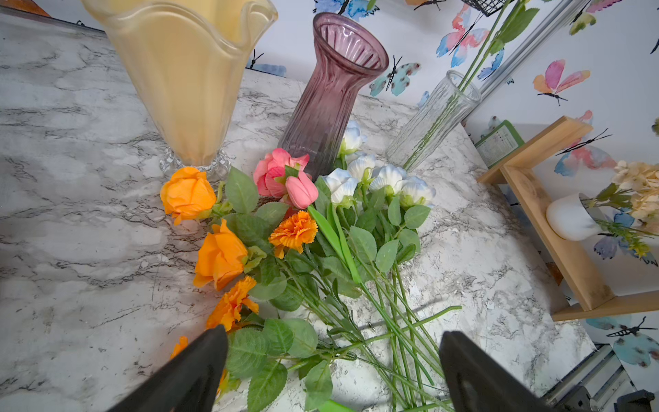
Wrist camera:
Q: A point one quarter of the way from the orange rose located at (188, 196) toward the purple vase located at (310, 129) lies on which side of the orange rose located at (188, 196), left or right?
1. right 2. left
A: 1
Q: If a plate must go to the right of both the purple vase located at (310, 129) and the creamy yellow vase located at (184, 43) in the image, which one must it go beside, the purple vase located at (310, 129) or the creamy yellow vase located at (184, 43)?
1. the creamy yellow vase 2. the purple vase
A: 2
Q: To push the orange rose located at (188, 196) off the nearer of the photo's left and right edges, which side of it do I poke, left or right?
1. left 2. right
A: 2
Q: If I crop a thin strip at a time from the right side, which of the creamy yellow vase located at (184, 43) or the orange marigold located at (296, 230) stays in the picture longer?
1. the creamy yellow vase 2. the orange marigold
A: 1
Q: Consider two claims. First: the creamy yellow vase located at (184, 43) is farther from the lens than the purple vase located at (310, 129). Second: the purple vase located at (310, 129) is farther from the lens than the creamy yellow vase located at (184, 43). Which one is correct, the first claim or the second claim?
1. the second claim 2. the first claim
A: 1
